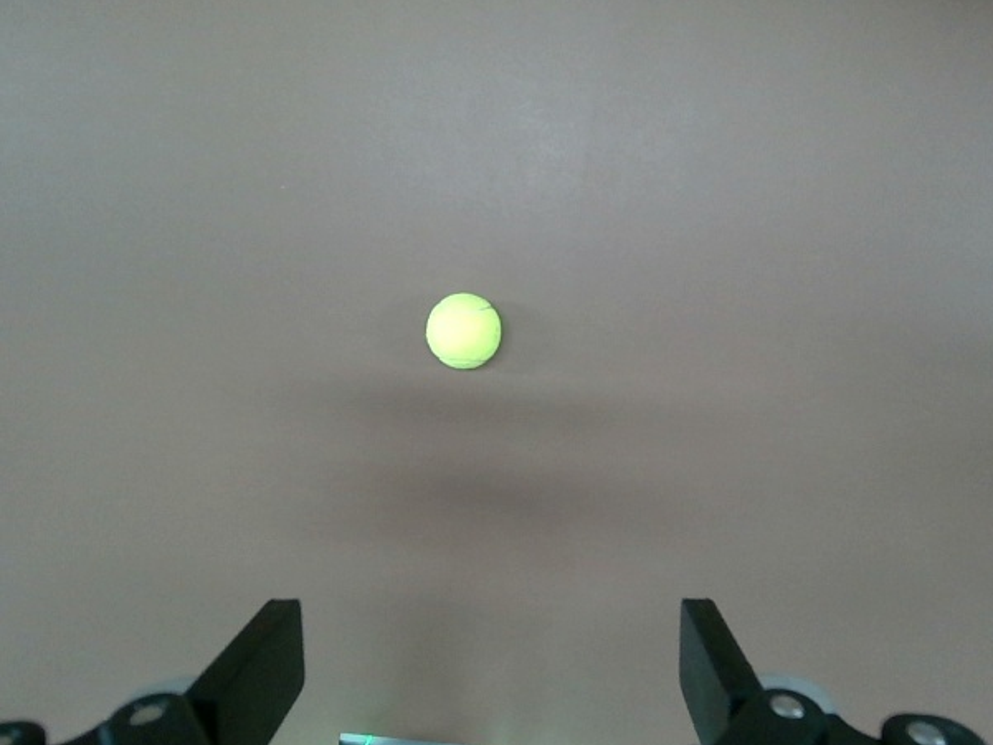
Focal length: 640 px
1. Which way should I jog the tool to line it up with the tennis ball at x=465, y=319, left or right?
For the tennis ball at x=465, y=319, it's left.
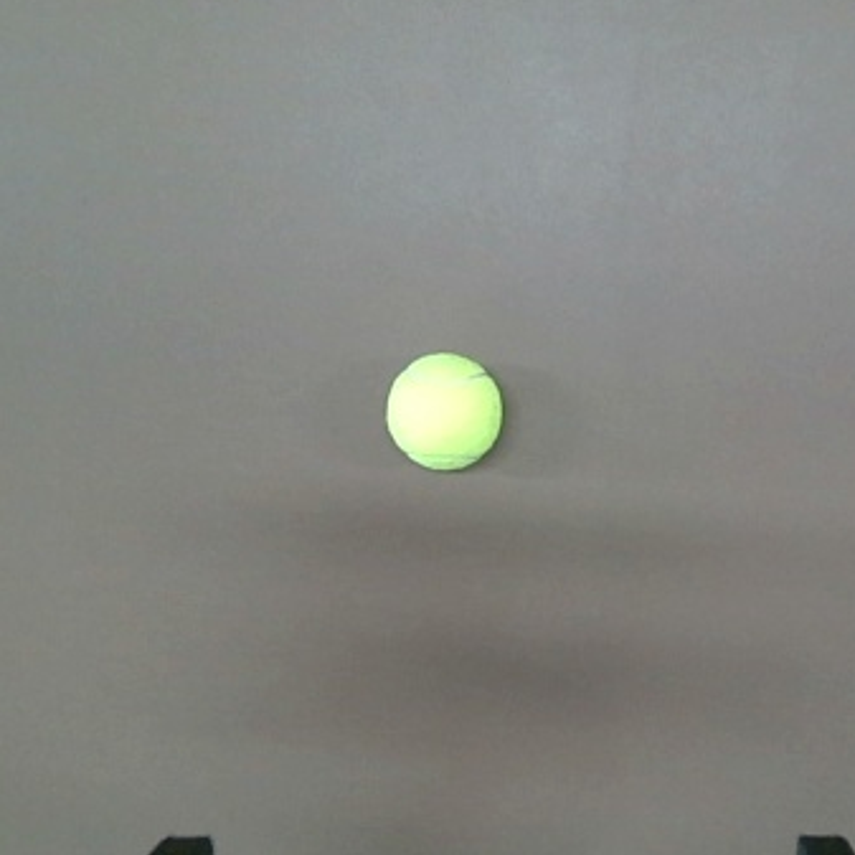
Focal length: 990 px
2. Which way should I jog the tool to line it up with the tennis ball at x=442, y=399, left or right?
For the tennis ball at x=442, y=399, it's left.
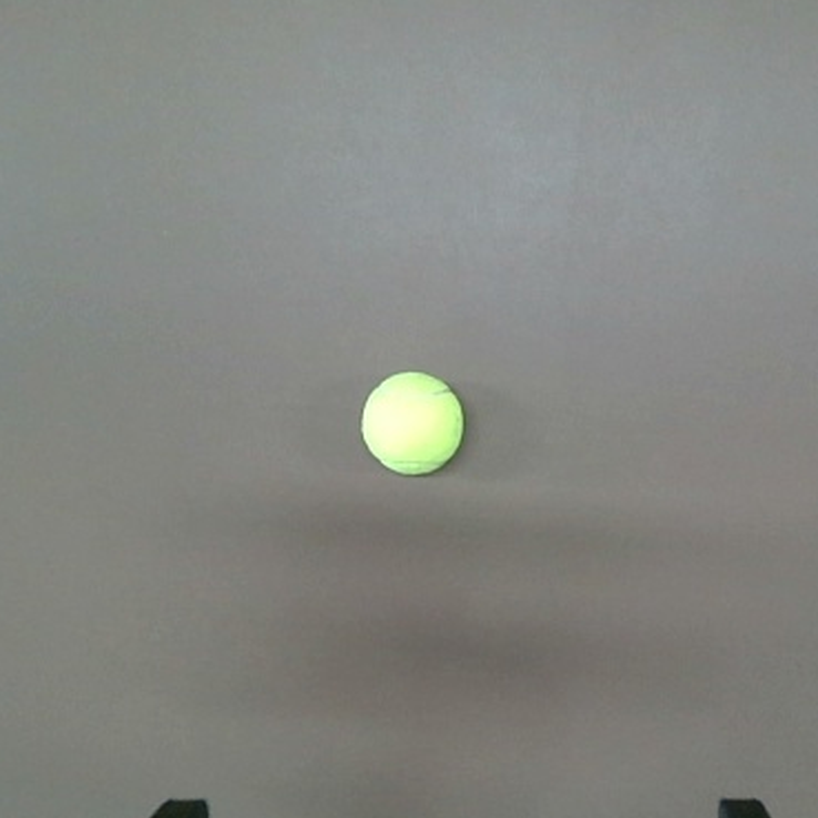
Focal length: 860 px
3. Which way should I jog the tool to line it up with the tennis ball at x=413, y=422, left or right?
For the tennis ball at x=413, y=422, it's left.
